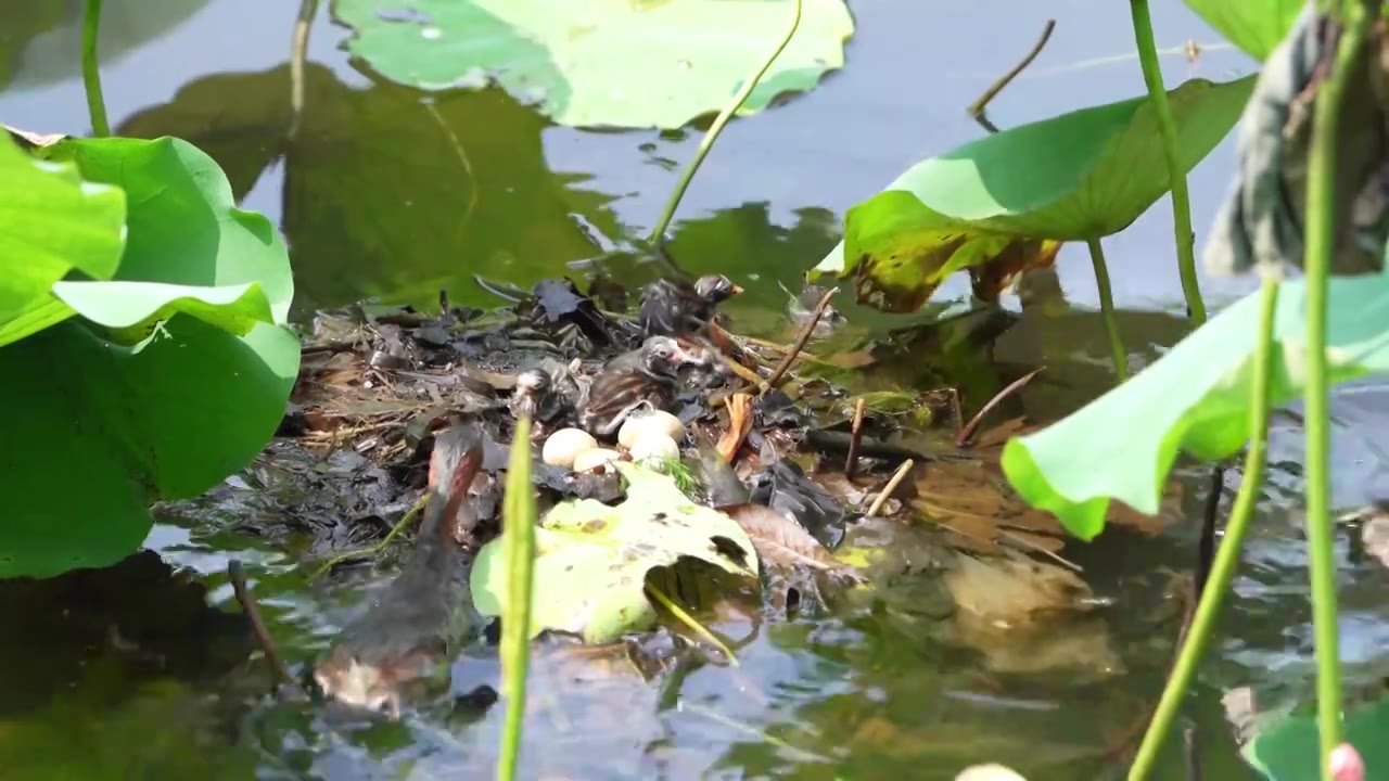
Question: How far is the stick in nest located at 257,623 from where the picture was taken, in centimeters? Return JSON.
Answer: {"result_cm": 107.8}

